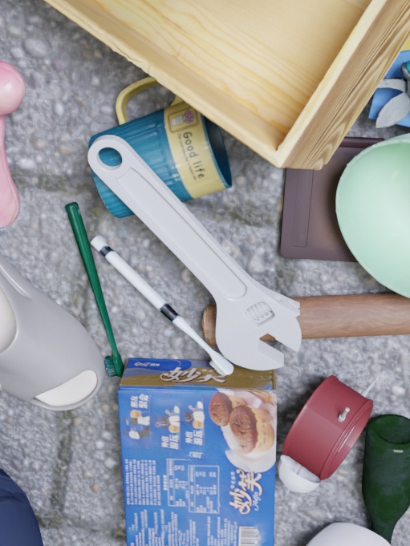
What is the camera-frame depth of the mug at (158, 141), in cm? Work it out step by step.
Edge pixels: (93, 175), (224, 142)
Actual size across the view ≈ 11.9 cm
Size in the image = √((224 − 93)² + (175 − 142)²) = 135 px
Focal length ≈ 740 px
Distance = focal length × actual size / size in the image = 740 × 11.9 / 135 = 65.2 cm
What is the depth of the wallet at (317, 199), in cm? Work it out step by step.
Edge pixels: (348, 136), (347, 262)
Actual size across the view ≈ 11.5 cm
Size in the image = √((348 − 347)² + (262 − 136)²) = 126 px
Distance = focal length × actual size / size in the image = 740 × 11.5 / 126 = 67.5 cm
